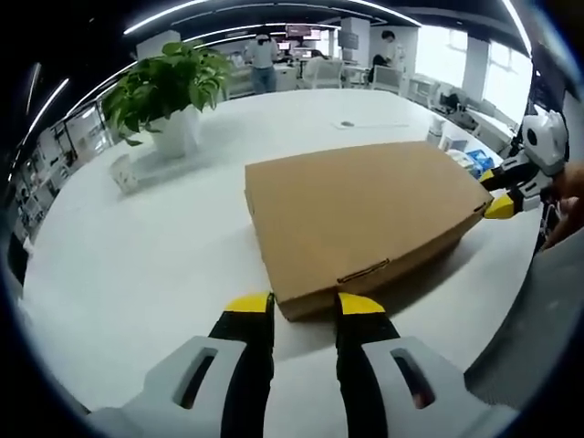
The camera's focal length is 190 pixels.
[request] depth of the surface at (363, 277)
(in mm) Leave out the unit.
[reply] 128
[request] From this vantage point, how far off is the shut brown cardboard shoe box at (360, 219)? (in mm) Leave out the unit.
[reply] 154
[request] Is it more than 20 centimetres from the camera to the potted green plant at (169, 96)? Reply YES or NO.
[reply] YES
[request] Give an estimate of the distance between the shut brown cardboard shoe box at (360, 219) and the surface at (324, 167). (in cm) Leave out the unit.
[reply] 7.7
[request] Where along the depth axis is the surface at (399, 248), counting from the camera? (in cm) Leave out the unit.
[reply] 13.6
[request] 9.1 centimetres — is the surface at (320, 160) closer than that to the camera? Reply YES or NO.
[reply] NO
